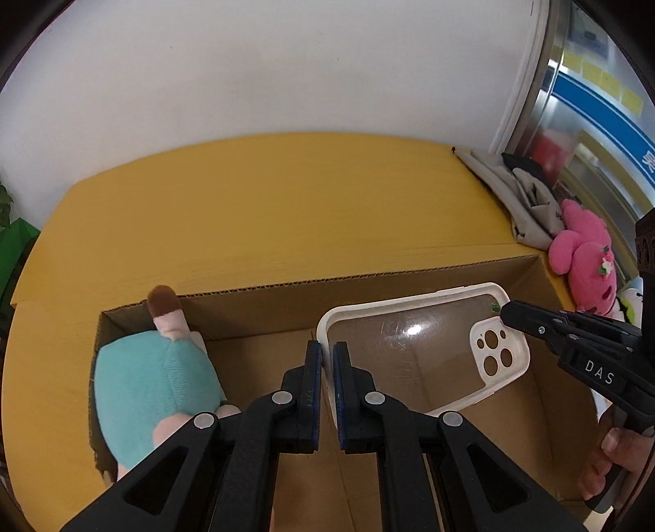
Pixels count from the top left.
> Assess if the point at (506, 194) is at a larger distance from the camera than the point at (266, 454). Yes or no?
Yes
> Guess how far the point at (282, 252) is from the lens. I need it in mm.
Roughly 299 millimeters
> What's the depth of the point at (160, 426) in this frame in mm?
Roughly 91 millimeters
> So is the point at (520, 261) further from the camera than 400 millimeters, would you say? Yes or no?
No
